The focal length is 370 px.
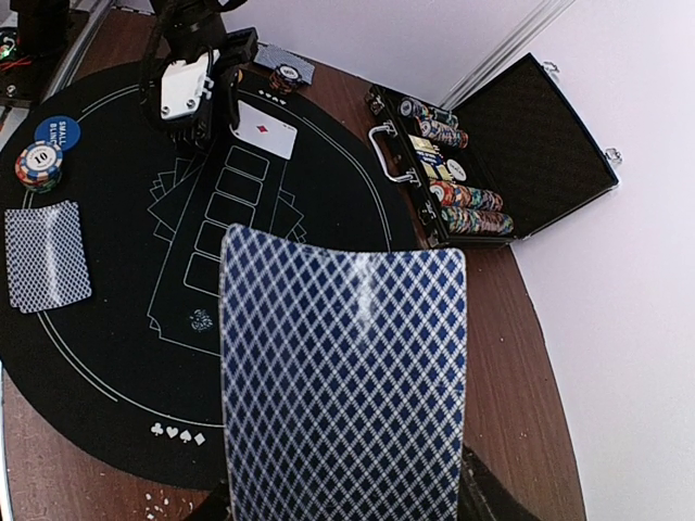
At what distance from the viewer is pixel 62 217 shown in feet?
0.766

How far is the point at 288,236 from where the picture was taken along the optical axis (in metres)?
0.364

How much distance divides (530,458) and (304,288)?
504 mm

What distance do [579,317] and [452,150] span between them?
373mm

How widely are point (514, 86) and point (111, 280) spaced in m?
0.692

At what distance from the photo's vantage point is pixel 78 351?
8.22 inches

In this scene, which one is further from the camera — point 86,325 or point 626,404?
point 626,404

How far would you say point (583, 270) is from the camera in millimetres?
526

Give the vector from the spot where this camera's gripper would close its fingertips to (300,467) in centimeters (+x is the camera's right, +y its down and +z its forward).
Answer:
(-1.2, -1.3, -2.7)

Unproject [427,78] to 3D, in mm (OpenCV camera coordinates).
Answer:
(164, -389, 730)

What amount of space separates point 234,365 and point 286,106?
455mm

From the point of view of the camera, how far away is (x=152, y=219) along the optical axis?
0.946 ft

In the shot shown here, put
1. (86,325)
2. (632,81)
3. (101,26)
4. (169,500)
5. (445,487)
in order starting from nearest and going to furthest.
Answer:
(445,487) → (169,500) → (86,325) → (101,26) → (632,81)

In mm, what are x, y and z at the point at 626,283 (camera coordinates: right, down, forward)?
(426, 41, 465)

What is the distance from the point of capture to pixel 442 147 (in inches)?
24.97

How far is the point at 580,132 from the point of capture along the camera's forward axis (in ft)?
1.680

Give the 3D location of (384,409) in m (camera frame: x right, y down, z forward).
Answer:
(0.007, 0.032, 0.072)

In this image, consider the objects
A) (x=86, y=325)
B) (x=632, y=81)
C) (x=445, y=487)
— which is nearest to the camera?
(x=445, y=487)

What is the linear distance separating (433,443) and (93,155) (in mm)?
355

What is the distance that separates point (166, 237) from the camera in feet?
0.951

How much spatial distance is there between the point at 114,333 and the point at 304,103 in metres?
0.386

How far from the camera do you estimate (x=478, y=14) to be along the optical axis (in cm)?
58.3

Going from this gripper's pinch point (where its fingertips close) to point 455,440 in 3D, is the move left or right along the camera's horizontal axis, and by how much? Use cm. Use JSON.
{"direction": "right", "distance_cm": 2.1}

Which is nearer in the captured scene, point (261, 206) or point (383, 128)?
point (261, 206)

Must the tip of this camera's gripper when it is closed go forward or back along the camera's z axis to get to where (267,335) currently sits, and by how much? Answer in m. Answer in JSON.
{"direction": "back", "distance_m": 0.023}

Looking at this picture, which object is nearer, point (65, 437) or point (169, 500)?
point (65, 437)

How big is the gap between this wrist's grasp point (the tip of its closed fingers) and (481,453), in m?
0.365
